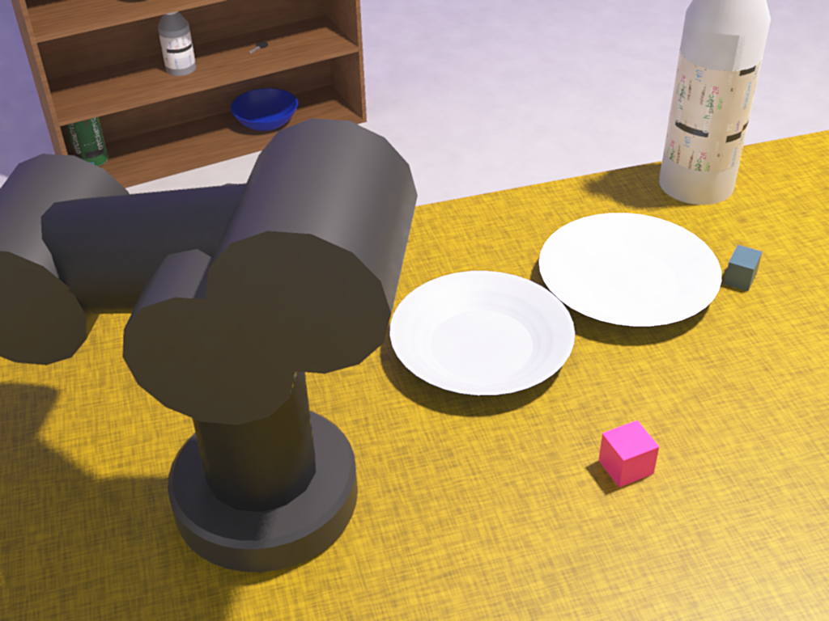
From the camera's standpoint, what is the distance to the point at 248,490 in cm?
72.9

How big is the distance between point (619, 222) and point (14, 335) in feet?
1.851

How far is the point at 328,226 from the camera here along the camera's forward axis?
56.1 centimetres

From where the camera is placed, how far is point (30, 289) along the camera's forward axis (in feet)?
2.304

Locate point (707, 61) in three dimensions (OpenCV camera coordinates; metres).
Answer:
(0.269, -0.228, 0.971)

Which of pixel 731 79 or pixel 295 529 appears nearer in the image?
pixel 295 529

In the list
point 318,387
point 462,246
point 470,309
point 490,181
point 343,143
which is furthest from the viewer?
point 490,181

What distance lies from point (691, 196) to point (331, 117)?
1409 mm

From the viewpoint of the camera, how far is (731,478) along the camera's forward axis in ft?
2.634

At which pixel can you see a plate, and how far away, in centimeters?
(482, 332), 92.5 centimeters

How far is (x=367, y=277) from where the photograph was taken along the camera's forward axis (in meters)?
0.566

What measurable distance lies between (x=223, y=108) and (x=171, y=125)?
0.122m

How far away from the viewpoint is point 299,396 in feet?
2.314

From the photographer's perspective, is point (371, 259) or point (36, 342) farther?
point (36, 342)

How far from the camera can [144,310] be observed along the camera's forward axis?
603 millimetres

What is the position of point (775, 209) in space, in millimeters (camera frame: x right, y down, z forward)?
(362, -101, 1060)

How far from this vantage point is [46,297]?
705 mm

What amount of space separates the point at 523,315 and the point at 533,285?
0.099ft
